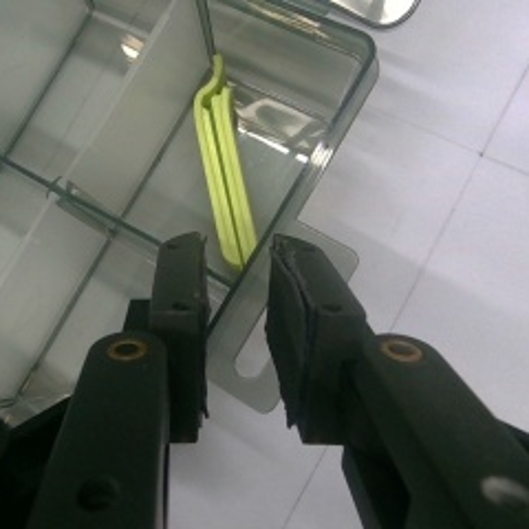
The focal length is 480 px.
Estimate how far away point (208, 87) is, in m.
0.14
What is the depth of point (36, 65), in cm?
15.5
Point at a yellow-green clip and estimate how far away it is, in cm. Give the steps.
Location: (225, 166)
Edges: (203, 166), (238, 160)
Span in the image = √((238 − 203)² + (166 − 160)²) = 36 px
True span ≈ 1.0 cm
Depth = focal length × true span ÷ span in the image = 480 × 1.0 ÷ 36 = 13.3 cm
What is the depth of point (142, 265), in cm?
14.9
